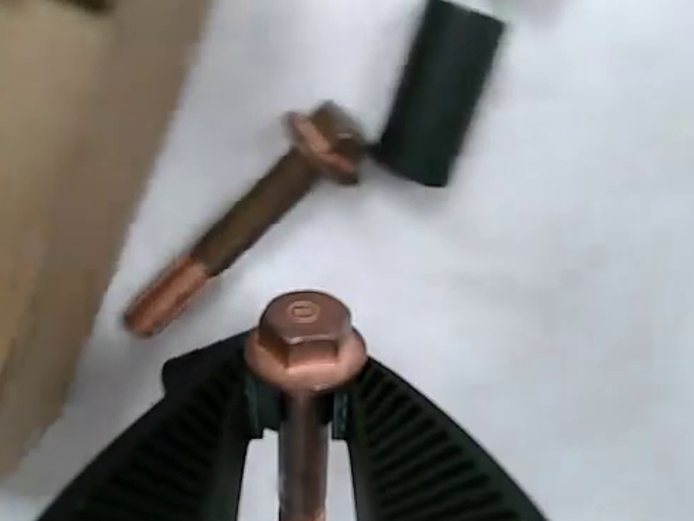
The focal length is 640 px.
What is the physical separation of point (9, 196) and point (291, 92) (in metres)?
0.072

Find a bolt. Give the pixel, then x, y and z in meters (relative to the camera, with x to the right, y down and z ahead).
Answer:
[303,496], at (-0.008, 0.046, 0.125)

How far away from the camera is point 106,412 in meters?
0.173

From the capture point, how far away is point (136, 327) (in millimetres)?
153

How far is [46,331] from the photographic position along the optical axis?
0.126 metres

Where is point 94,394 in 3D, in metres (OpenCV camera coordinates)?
(-0.068, 0.036, 0.171)

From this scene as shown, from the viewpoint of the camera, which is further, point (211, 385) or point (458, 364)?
point (458, 364)

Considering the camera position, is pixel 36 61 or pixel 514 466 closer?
pixel 36 61

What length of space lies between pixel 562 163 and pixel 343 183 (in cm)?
5.1

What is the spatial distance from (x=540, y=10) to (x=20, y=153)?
12.0 centimetres

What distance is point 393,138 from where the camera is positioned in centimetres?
13.2

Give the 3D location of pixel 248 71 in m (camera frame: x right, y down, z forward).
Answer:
(-0.022, -0.042, 0.142)

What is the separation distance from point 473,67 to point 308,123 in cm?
3.5

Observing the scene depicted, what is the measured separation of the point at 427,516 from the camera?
0.085m

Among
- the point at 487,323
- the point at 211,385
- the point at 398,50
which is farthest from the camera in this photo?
the point at 487,323

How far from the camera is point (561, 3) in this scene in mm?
135

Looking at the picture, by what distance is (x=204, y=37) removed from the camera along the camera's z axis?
0.140 m

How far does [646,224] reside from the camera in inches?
5.91
